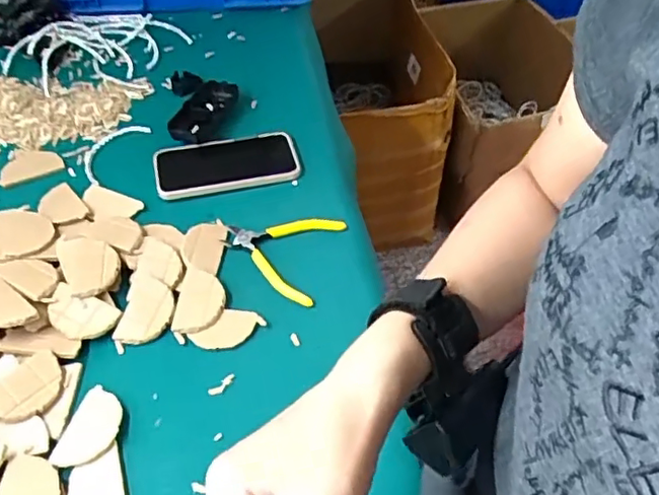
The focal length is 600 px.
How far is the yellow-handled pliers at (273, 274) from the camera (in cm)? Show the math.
Edges: (227, 226), (347, 226)
Real size parallel to the image plane ~ 12.7 cm
Size in pixels = 347 - 227 = 120 px
Depth = focal length * real size / size in pixels = 600 * 12.7 / 120 = 63.5 cm
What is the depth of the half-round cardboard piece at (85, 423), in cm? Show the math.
Edges: (102, 387), (56, 467)
Real size parallel to the image plane ~ 7.8 cm
Size in pixels = sqrt((102 - 56)**2 + (467 - 387)**2) = 92 px
Depth = focal length * real size / size in pixels = 600 * 7.8 / 92 = 50.9 cm
